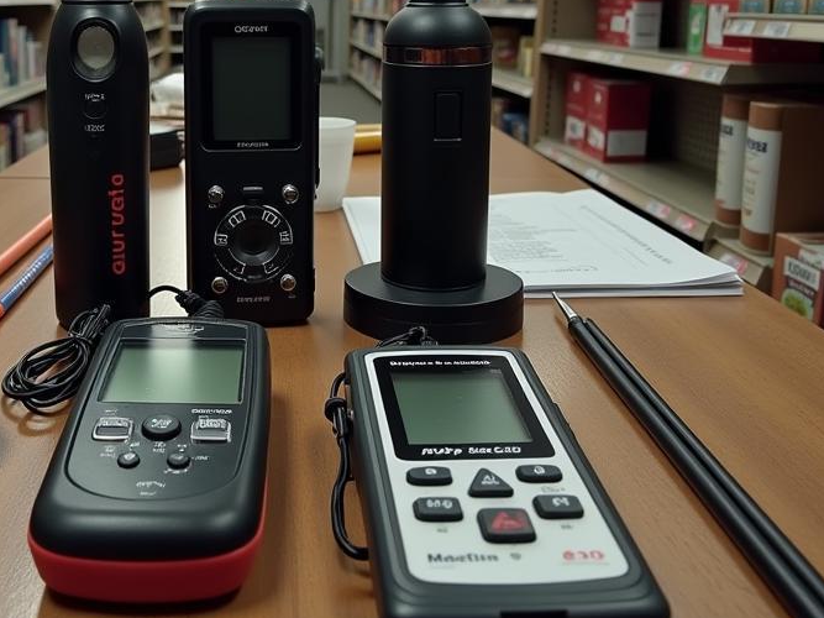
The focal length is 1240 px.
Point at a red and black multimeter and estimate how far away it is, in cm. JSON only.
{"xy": [161, 466], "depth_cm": 44.5}
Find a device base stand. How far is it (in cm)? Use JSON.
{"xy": [436, 307], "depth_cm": 60.7}
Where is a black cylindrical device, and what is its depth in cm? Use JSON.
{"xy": [100, 130], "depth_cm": 58.9}
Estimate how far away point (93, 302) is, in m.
0.62
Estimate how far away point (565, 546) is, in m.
0.41
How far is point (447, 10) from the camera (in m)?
0.60
